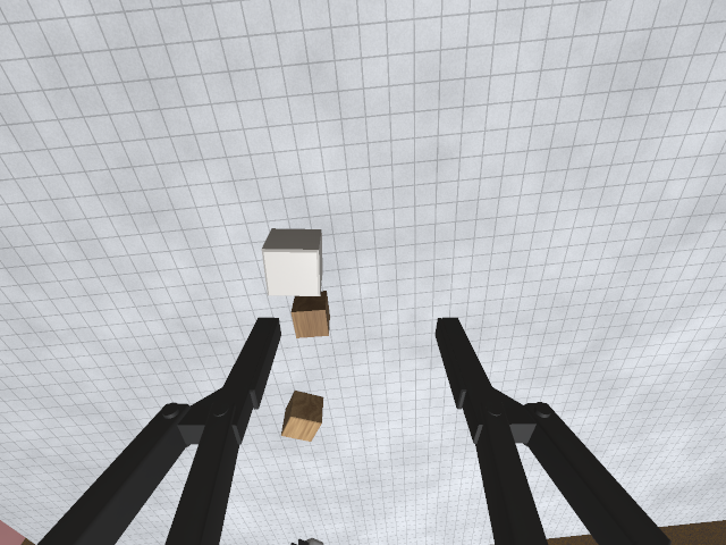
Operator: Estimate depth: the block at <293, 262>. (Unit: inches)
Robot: Approx. 6.4 in.
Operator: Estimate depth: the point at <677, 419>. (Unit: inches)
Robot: Approx. 11.7 in.
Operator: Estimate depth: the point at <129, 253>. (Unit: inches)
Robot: Approx. 7.3 in.
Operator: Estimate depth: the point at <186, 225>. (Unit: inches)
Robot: Approx. 7.0 in.
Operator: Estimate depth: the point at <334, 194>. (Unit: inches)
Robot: Approx. 6.8 in.
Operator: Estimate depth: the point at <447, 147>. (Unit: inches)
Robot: Approx. 6.5 in.
